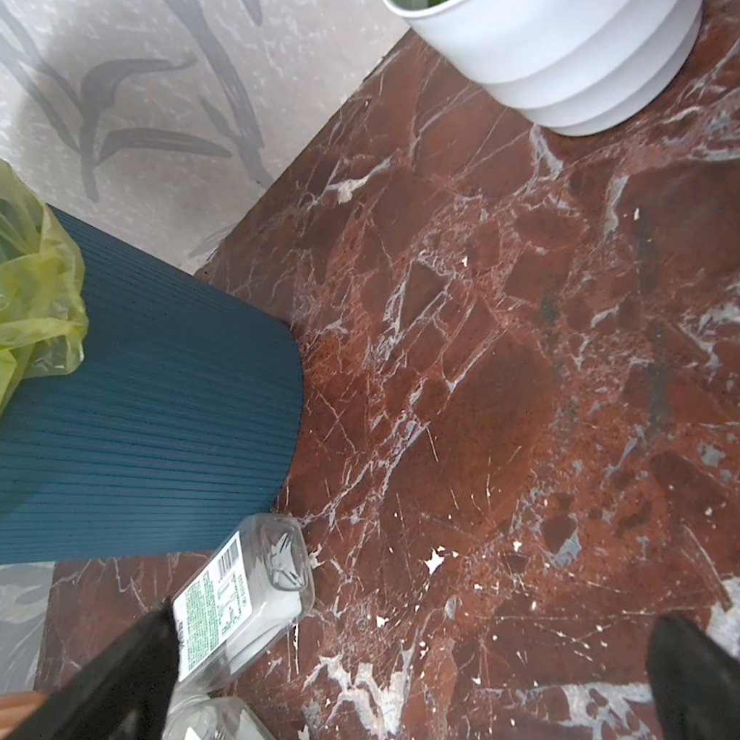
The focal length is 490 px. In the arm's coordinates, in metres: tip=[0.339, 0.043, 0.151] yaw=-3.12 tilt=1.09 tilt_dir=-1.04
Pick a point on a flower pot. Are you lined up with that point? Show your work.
Flower pot: at (576, 31)
Where the gripper would land if it went straight down: (652, 609)
Offset right in the image ≈ 0.038 m (measured in the arm's xy plane; from this camera angle, the point appears left of the landing spot)
Offset up in the image ≈ 0.195 m
Image right, in the arm's axes = (cos(yaw), sin(yaw)) = (cos(-3.12), sin(-3.12)) = (-1.000, -0.022)
Image up, in the arm's axes = (-sin(yaw), cos(yaw)) = (0.022, -1.000)
Move = offset right * image right + offset up * image up = 0.038 * (-1.000, -0.022) + 0.195 * (0.022, -1.000) = (-0.034, -0.196) m
Goal = tip + move = (0.339, 0.043) + (-0.034, -0.196) = (0.305, -0.153) m
Distance to move = sqrt((-0.034)^2 + (-0.196)^2) = 0.199 m
Lined up (within 0.02 m)? 0.199 >= 0.02, so no
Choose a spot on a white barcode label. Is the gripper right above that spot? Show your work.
White barcode label: at (214, 600)
Where the gripper would land if it went straight down: (652, 609)
Offset right in the image ≈ -0.266 m
Offset up in the image ≈ 0.003 m
Image right, in the arm's axes = (cos(yaw), sin(yaw)) = (cos(-3.12), sin(-3.12)) = (-1.000, -0.022)
Image up, in the arm's axes = (-sin(yaw), cos(yaw)) = (0.022, -1.000)
Move = offset right * image right + offset up * image up = -0.266 * (-1.000, -0.022) + 0.003 * (0.022, -1.000) = (0.266, 0.003) m
Goal = tip + move = (0.339, 0.043) + (0.266, 0.003) = (0.605, 0.046) m
Distance to move = sqrt(0.266^2 + 0.003^2) = 0.266 m
Lined up (within 0.02 m)? 0.266 >= 0.02, so no
